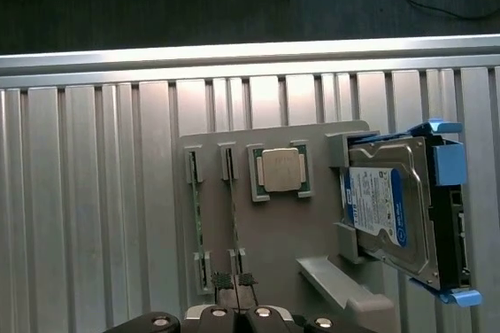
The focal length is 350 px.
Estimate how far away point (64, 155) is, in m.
0.371
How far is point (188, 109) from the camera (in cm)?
37.7
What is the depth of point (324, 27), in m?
1.275
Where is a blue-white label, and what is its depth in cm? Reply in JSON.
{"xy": [373, 189], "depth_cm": 29.6}
